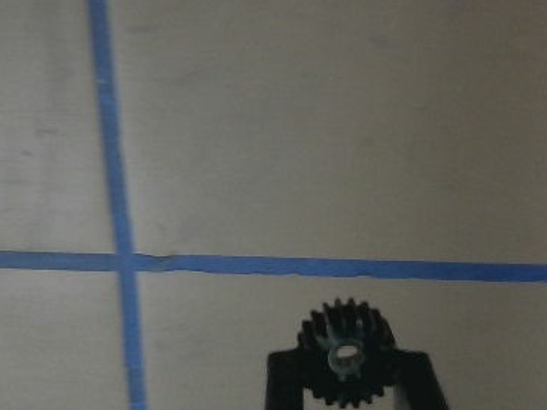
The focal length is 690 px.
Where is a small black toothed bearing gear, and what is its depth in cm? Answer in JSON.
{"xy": [345, 340], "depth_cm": 17.0}
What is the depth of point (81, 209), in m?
0.354
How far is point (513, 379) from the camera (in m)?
0.363
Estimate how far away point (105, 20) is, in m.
0.326
